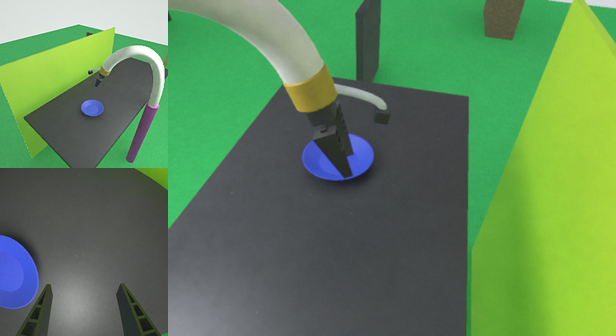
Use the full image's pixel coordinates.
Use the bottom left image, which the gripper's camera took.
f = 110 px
Q1. the plate at 5,272 less than 9 centimeters from the end effector fingertips
A1. no

